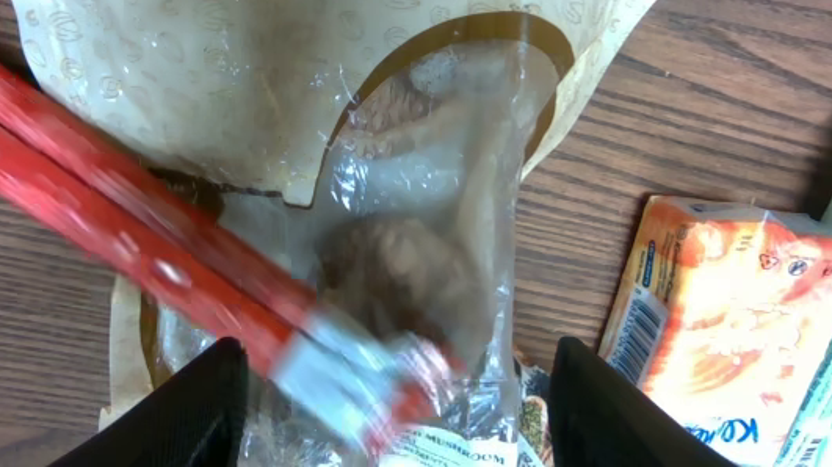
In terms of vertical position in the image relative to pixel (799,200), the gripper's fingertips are further down.
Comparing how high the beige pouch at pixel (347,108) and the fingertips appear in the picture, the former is higher.
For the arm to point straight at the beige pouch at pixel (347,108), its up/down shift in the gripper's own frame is 4.0cm up.
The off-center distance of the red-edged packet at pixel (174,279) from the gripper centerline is 4.8cm left.
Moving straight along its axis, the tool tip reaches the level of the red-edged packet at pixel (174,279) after 2.3cm.
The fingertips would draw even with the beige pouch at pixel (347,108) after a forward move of 3.3cm.
